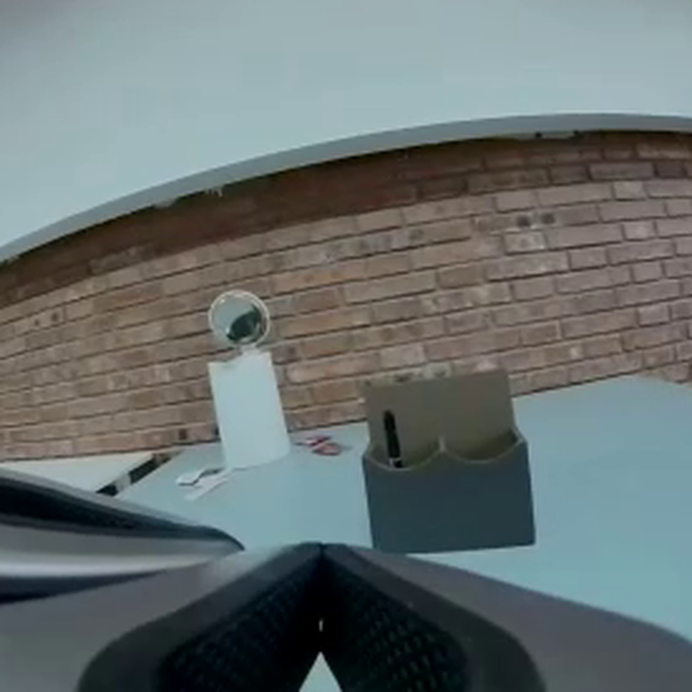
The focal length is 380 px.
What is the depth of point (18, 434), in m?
1.069
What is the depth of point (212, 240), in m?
0.946
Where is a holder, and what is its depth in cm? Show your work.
Pixel: (449, 466)
Endpoints: (362, 471), (528, 456)
Apparent size = √((528 - 362)² + (471 - 456)²) = 167 px
Physical size ≈ 15.6 cm
Depth = focal length × physical size / apparent size = 380 × 15.6 / 167 = 35.5 cm
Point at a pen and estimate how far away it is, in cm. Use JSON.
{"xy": [391, 436], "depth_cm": 35.1}
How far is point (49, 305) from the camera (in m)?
1.019
